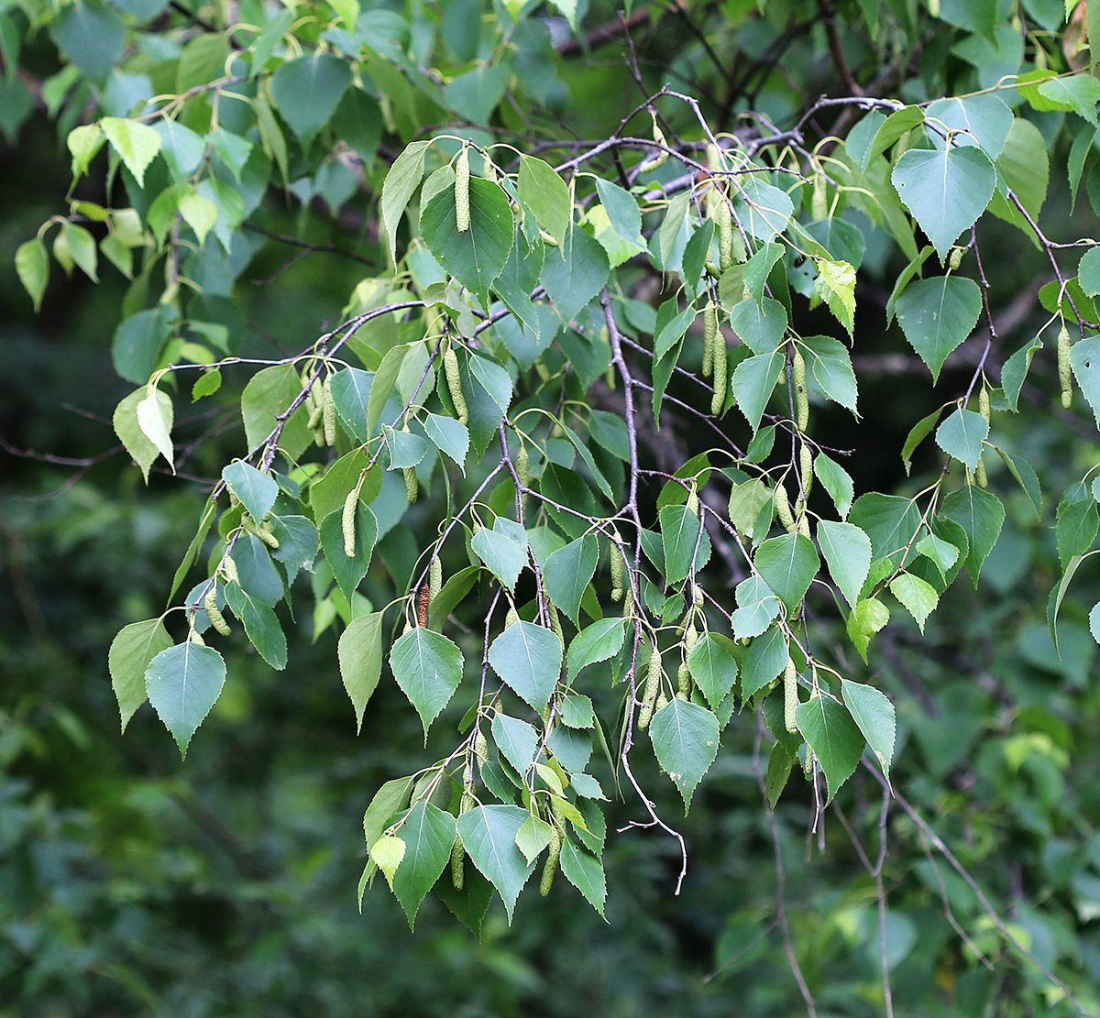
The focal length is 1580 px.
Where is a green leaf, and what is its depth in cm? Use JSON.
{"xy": [475, 241], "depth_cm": 61.8}
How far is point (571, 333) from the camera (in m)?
0.75
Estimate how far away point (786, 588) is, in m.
0.60
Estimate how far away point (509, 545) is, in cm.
60.7
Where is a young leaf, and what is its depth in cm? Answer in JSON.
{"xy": [361, 661], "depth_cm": 62.6}
